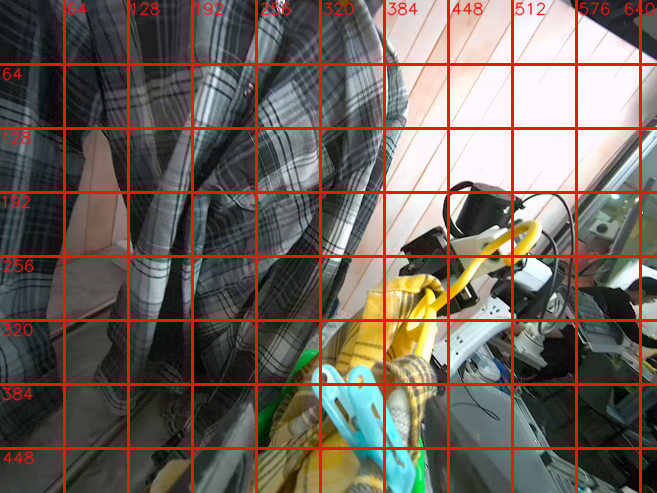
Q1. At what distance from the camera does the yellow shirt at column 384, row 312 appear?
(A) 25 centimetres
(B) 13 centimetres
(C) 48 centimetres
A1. A

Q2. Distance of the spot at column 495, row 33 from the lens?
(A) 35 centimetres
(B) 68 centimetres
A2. B

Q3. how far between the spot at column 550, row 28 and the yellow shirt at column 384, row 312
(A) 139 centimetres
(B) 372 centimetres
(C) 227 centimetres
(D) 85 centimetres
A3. D

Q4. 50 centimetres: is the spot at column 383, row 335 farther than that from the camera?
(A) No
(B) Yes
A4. A

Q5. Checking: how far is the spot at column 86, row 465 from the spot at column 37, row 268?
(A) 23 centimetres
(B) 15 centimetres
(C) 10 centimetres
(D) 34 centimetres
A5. A

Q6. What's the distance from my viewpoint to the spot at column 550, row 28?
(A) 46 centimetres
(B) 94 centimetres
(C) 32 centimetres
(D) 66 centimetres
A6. D

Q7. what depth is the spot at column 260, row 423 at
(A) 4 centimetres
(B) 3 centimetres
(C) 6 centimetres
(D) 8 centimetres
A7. D

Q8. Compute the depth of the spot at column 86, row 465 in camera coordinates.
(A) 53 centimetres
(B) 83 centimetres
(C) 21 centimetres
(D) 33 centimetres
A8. D

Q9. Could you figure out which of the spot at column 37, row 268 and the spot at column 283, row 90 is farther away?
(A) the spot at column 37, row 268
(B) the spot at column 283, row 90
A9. A

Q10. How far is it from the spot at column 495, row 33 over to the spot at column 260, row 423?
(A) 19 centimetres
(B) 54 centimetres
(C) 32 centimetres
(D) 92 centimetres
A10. D

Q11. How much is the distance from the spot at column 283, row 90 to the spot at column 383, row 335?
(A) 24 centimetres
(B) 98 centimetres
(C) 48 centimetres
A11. A

